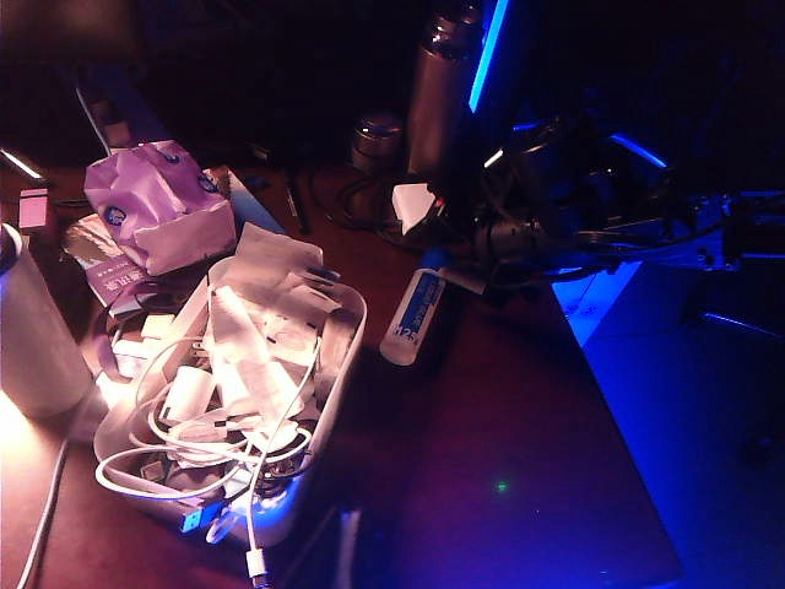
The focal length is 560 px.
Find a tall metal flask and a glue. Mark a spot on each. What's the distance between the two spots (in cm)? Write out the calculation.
Tall metal flask: at (440, 92), depth ≈ 66.6 cm
Glue: at (416, 317), depth ≈ 59.8 cm
Offset in the image plane ≈ 26.7 cm
Depth offset = 66.6 - 59.8 = 6.8 cm
Distance = sqrt(offset in the image plane^2 + depth offset^2) = sqrt(26.7^2 + 6.8^2) = 27.6 cm
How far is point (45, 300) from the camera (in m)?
0.426
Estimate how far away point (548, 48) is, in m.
1.039
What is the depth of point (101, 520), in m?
0.444
